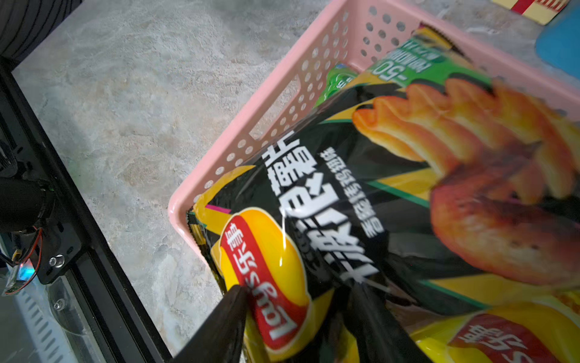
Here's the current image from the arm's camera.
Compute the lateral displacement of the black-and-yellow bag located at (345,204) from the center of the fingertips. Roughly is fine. Best guess: 2 centimetres right.
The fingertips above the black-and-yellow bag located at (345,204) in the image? No.
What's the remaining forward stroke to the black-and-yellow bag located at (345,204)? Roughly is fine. Something like 1 centimetre.
